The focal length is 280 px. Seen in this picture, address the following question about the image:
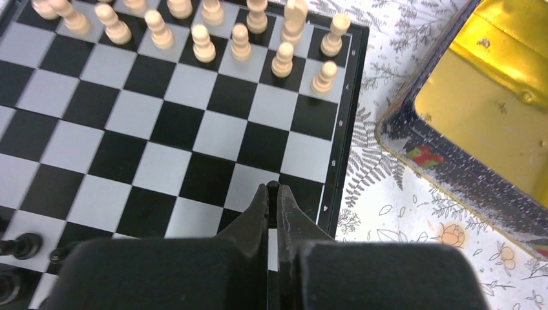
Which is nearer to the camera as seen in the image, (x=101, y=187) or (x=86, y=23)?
(x=101, y=187)

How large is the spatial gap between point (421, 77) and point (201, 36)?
0.503 feet

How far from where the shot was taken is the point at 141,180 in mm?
187

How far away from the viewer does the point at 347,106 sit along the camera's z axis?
215 millimetres

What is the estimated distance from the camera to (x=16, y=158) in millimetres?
184

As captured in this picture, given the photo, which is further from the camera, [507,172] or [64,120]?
[507,172]

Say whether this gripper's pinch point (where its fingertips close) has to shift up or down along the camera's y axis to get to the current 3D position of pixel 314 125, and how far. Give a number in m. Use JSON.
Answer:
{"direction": "up", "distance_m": 0.043}

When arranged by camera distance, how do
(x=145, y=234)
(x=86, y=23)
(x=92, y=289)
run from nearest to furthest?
(x=92, y=289) → (x=145, y=234) → (x=86, y=23)

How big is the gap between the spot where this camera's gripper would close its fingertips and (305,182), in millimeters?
52

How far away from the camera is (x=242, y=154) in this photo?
0.648 feet

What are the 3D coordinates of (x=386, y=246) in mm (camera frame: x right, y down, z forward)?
(13, 11, 33)

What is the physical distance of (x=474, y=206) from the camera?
21.0 centimetres

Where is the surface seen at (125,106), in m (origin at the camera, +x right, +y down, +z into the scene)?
(-0.109, -0.037, 0.199)

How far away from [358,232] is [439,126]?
0.368 feet

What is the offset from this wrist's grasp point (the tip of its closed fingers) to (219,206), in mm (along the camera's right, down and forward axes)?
(-38, 14, 38)

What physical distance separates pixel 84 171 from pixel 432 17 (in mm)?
322

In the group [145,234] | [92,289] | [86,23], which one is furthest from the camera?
[86,23]

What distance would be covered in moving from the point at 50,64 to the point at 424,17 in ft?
1.04

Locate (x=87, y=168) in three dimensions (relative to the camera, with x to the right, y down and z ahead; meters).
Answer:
(-0.127, 0.007, 0.186)

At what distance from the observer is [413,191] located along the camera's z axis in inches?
8.63

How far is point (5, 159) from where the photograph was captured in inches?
7.22

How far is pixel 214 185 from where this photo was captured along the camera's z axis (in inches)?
7.50

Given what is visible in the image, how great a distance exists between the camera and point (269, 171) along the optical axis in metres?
0.20

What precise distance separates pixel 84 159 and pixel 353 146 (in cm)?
19.5

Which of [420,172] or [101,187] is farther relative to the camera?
[420,172]

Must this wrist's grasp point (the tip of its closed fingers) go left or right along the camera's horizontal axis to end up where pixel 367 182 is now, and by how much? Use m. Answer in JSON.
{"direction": "right", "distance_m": 0.072}

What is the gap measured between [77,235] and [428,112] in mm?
273
